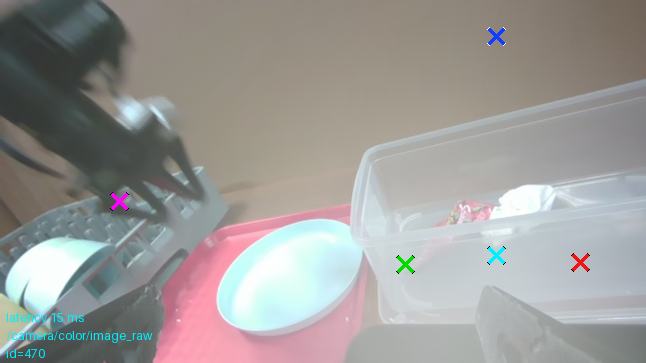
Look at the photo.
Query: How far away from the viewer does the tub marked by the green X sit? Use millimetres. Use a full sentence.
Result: The scene depth at the tub marked by the green X is 266mm.
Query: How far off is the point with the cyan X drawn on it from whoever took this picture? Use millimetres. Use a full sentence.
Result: The camera is separated from the point with the cyan X drawn on it by 238mm.
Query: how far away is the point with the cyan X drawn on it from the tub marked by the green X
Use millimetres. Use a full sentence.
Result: The tub marked by the green X and the point with the cyan X drawn on it sit about 67mm from each other.
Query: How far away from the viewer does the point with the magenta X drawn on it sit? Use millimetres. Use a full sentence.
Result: Looking through the camera, the point with the magenta X drawn on it is about 323mm away.
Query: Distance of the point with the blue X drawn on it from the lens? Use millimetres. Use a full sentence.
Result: The photo places the point with the blue X drawn on it at a depth of 479mm.
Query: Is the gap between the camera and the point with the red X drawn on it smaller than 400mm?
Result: Yes.
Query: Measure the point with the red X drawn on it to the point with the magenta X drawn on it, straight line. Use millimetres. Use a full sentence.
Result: The point with the red X drawn on it and the point with the magenta X drawn on it sit about 397mm from each other.
